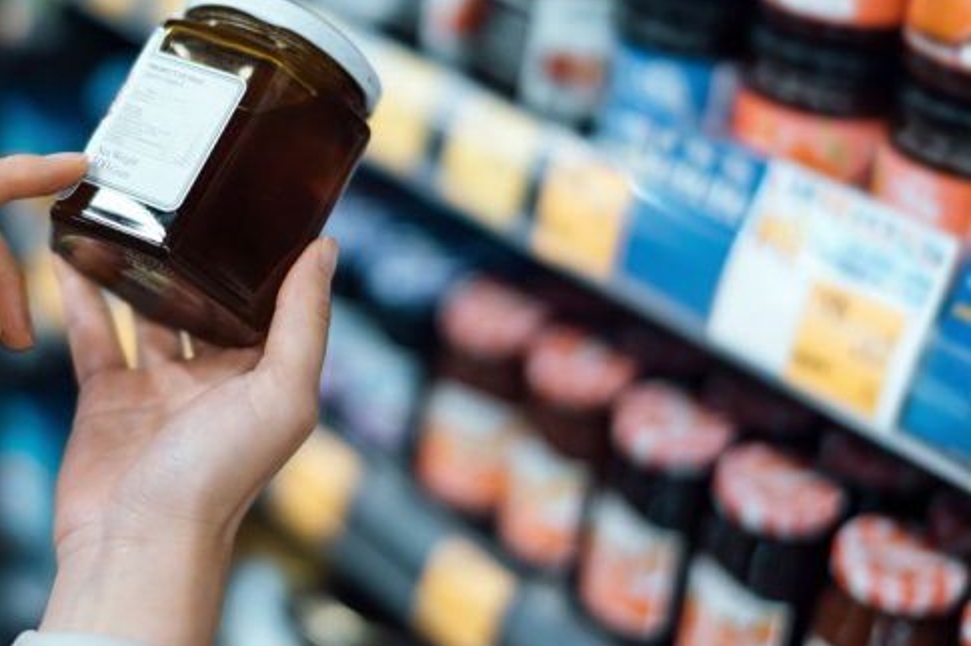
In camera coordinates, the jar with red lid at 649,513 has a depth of 37.7 in.
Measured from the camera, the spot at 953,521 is 35.1 in away.
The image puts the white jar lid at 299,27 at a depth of 32.1 in.
